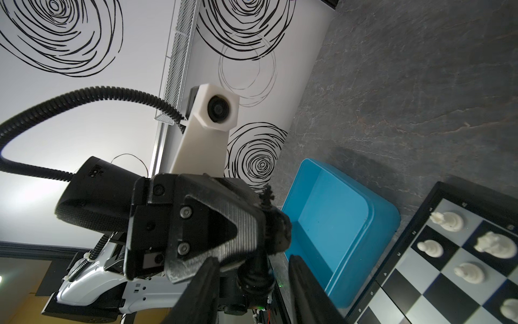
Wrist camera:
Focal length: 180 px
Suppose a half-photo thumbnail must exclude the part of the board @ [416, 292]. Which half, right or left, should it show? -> left
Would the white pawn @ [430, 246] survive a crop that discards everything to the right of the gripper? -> no
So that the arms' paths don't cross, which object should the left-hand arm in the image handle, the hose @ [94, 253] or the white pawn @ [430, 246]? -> the hose
